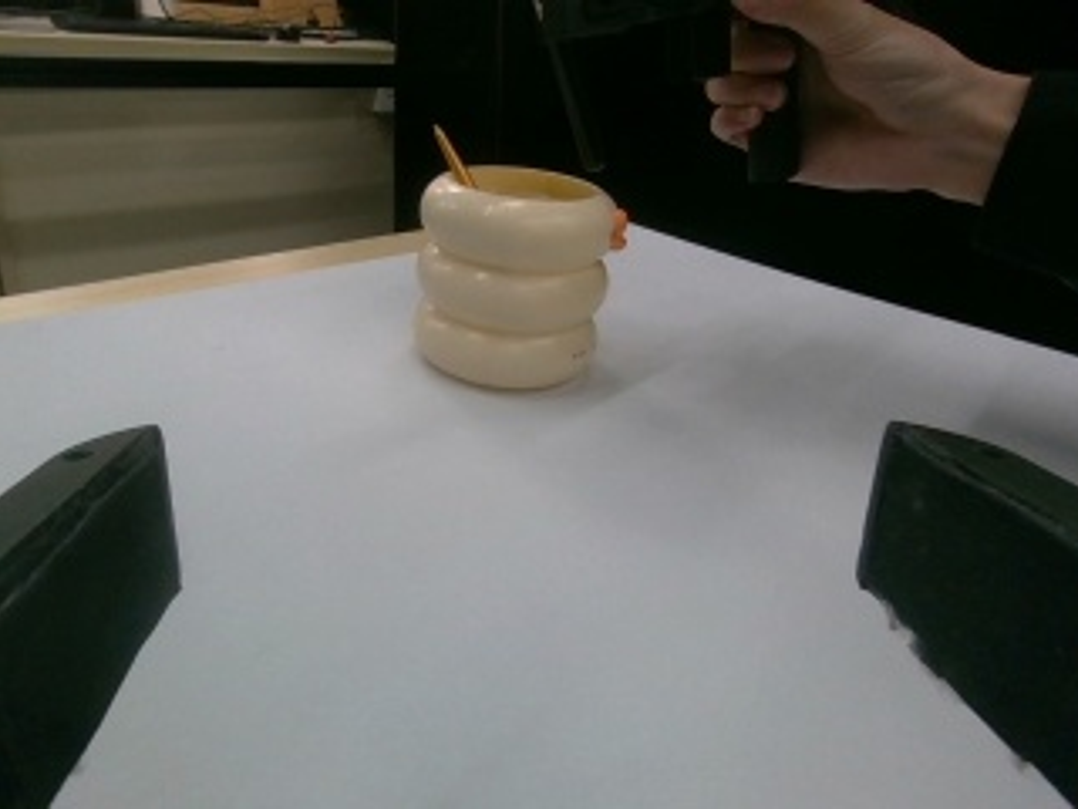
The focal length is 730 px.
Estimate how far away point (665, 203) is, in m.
1.239
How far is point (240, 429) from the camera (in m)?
0.331
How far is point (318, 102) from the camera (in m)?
1.738
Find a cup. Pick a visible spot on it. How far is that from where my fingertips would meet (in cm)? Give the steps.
Where the fingertips would meet: pixel (504, 453), depth: about 11.4 cm
Cup: pixel (513, 278), depth: about 35.5 cm
Ahead = object depth - fingertip depth = 35.5 - 11.4 = 24.1 cm
Right of the fingertips: about 2.5 cm
Down from the fingertips: about -6.9 cm
Distance = sqrt(ahead^2 + right^2 + down^2) = sqrt(24.1^2 + 2.5^2 + (-6.9)^2) = 25.2 cm
